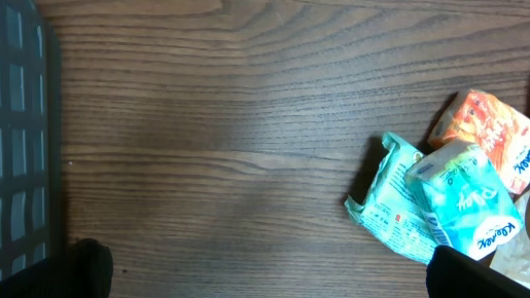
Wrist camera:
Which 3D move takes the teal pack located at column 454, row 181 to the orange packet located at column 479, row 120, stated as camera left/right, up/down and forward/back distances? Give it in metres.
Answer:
right 0.037, then up 0.042, then forward 0.032
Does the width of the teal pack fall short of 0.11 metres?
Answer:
yes
